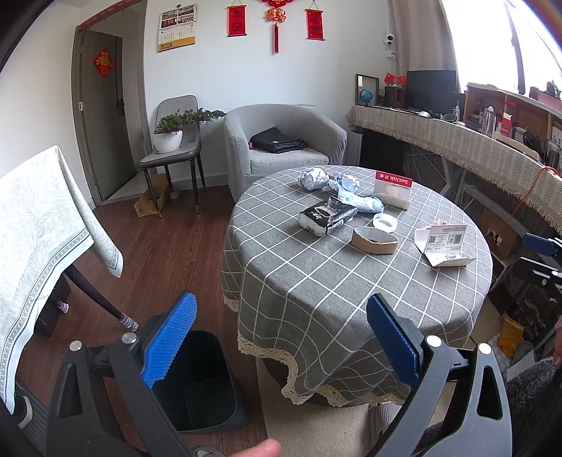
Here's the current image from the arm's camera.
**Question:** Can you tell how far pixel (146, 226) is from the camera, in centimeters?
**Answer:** approx. 131.2 cm

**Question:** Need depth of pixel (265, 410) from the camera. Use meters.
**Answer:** approx. 0.472 m

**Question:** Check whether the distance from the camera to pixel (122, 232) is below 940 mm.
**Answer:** no

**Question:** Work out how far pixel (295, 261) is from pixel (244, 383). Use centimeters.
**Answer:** approx. 54.1 cm

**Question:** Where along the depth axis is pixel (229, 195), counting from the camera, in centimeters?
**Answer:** approx. 163.3 cm

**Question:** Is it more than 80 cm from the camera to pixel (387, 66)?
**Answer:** yes

